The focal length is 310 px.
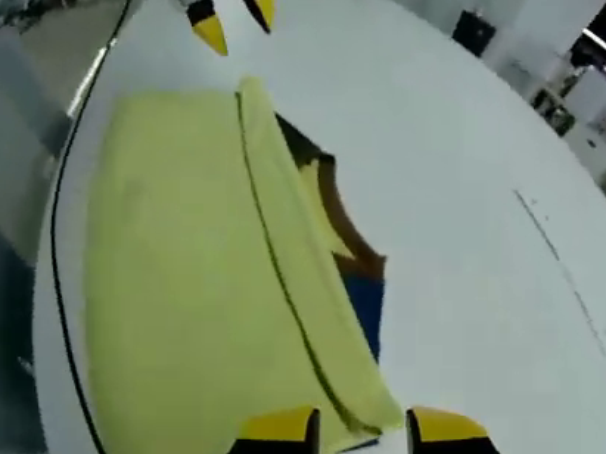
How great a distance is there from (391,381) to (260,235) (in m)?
0.141

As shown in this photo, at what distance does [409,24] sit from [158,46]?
98.7cm

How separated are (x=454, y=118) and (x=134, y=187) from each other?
491 millimetres

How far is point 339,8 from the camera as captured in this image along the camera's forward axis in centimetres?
82.9

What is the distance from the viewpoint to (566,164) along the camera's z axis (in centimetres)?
60.4

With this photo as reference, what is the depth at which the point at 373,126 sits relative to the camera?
1.231 feet

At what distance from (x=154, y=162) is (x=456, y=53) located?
1068 millimetres

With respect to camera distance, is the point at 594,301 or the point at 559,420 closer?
the point at 559,420

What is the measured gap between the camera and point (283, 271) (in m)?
0.217

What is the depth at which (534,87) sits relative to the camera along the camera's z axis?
211.4 centimetres

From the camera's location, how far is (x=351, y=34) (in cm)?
63.3

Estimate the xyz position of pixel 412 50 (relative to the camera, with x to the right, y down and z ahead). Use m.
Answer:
(0.257, -0.477, 0.697)

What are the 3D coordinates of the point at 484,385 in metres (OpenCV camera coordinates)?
(0.140, 0.124, 0.192)

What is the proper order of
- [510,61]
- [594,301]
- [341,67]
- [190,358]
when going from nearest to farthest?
[190,358]
[594,301]
[341,67]
[510,61]

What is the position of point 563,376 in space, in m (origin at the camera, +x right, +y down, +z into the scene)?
(0.265, 0.148, 0.210)

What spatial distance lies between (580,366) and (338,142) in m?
0.381

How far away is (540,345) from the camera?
0.228 m

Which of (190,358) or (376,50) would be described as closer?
(190,358)

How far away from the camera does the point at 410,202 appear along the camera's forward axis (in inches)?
11.82

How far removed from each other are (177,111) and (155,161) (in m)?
0.081

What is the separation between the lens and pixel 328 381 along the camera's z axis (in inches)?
6.77

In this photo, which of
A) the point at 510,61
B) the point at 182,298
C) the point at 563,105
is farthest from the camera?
the point at 510,61

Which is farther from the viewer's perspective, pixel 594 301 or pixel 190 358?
pixel 594 301
